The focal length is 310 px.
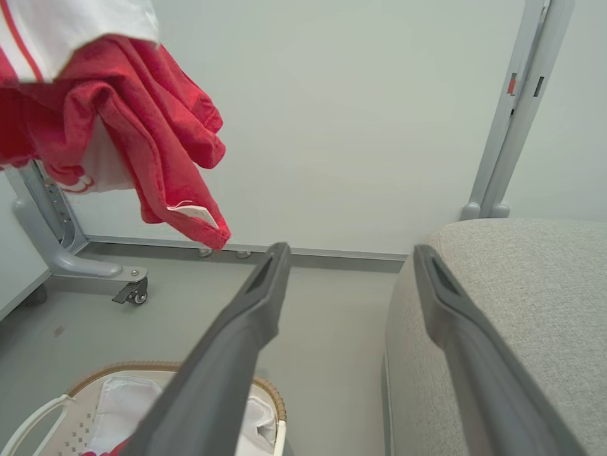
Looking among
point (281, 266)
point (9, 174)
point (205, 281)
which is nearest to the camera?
point (281, 266)

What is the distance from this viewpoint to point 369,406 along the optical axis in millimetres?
528

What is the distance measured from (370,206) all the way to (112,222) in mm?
642

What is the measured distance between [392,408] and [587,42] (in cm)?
68.3

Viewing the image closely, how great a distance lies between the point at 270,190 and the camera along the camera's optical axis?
713mm

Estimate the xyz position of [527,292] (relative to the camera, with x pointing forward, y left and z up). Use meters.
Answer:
(0.272, -0.215, -0.063)

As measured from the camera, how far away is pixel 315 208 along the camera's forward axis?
0.72m

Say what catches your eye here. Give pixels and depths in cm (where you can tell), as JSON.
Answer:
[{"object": "held garment", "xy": [145, 126]}, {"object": "basket", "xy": [126, 370], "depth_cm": 45.7}]

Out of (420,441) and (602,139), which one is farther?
(602,139)

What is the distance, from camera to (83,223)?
0.84 meters

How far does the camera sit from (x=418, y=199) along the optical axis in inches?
26.51

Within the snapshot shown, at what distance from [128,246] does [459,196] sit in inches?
35.80

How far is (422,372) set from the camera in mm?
293

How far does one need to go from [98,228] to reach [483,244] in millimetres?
885

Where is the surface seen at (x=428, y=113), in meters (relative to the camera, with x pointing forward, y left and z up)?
(0.574, -0.243, 0.224)

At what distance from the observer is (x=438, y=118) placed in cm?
57.8

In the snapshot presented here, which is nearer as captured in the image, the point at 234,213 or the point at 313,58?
the point at 313,58

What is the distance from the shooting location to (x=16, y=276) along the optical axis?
26.08 inches
